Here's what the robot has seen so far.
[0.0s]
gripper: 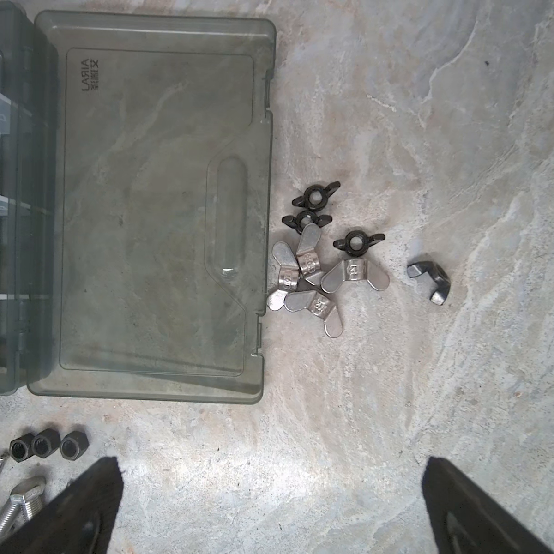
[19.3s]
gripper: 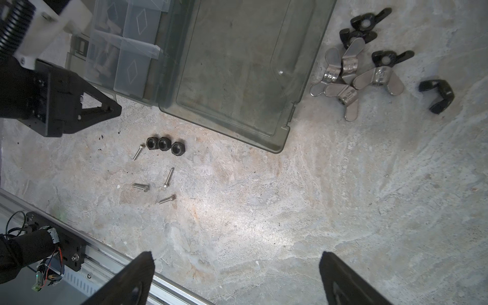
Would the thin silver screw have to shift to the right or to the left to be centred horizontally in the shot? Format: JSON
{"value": "right"}
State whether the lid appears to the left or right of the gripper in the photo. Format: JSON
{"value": "right"}
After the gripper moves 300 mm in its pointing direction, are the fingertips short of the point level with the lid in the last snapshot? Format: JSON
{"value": false}
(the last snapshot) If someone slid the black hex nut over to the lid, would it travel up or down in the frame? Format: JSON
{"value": "up"}
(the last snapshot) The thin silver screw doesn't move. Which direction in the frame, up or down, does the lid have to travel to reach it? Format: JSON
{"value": "down"}
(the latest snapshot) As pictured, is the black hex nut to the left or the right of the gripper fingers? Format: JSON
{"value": "left"}
